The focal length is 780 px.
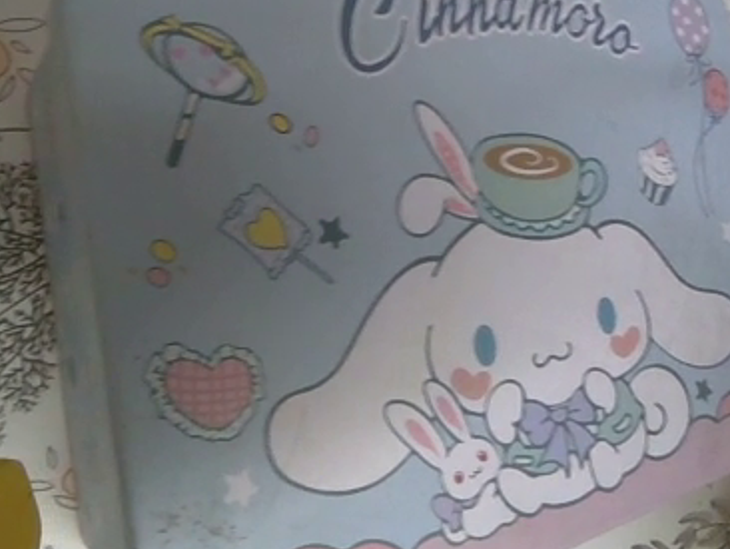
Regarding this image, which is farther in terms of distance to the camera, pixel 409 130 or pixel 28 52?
pixel 28 52

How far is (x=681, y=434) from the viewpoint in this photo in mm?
183

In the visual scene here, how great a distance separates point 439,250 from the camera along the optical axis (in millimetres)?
153

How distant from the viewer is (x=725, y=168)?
19.7cm

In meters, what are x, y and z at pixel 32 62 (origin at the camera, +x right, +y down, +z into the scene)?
(-0.081, -0.052, 0.189)

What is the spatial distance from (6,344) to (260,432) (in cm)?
8.3

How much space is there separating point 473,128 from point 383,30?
27 millimetres

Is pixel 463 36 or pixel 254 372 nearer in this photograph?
pixel 254 372

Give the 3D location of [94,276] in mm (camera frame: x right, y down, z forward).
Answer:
(-42, 0, 123)

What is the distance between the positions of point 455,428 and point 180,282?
0.061 meters

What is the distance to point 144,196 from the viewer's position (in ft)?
0.414

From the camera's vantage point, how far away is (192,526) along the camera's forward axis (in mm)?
128

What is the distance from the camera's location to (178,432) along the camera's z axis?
5.03 inches

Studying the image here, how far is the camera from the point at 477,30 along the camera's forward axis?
16.0cm

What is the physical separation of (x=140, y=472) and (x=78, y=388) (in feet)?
0.145

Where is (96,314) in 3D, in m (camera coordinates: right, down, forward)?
(-0.041, 0.006, 0.123)

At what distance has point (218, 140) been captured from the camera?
0.132 metres

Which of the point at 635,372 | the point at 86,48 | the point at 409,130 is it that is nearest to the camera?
the point at 86,48

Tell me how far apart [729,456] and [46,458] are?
0.164m

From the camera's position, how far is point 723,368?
7.56 inches

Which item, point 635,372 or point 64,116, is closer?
point 64,116

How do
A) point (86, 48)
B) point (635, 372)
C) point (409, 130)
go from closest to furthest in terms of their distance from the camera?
point (86, 48), point (409, 130), point (635, 372)

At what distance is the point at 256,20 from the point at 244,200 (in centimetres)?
3.2
